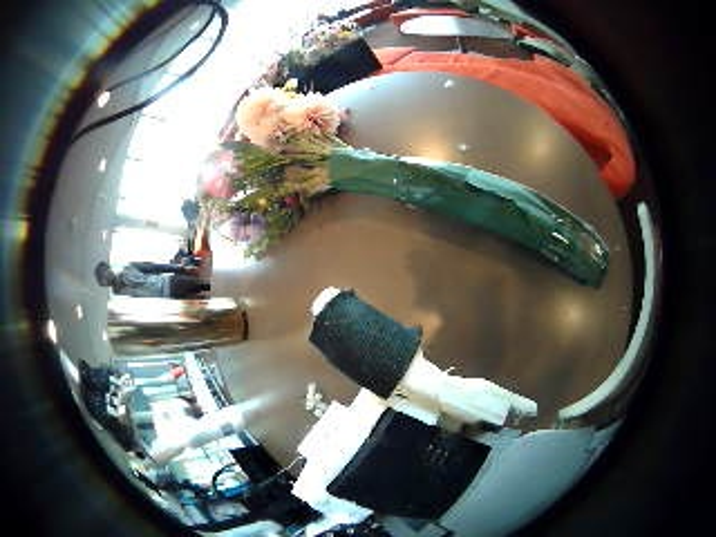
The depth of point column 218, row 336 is 0.250 metres.
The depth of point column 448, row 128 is 0.135 metres.
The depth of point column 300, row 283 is 0.222 metres.
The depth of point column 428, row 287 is 0.138 metres.
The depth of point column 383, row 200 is 0.168 metres.
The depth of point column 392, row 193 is 0.140 metres.
